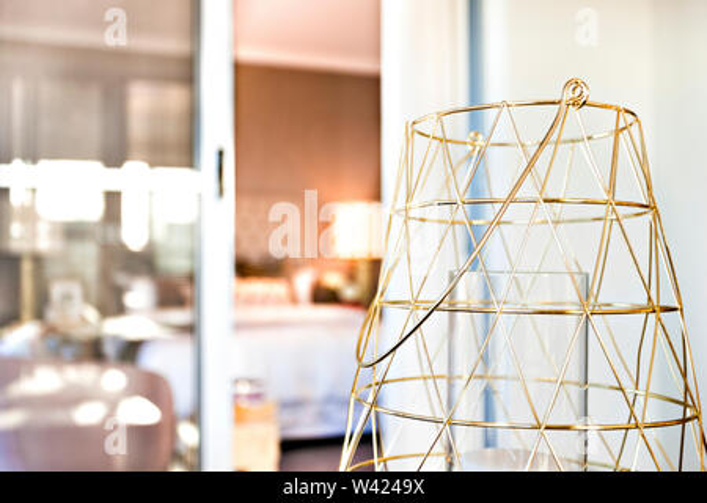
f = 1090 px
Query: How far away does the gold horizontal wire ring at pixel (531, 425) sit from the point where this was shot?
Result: The gold horizontal wire ring at pixel (531, 425) sits about 79.1 centimetres away.
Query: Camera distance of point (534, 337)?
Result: Roughly 84.7 centimetres.
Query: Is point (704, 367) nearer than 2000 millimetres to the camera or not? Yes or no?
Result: yes
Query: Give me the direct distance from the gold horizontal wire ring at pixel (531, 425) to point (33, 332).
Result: roughly 61.3 centimetres
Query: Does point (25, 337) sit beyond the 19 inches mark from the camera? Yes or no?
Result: yes
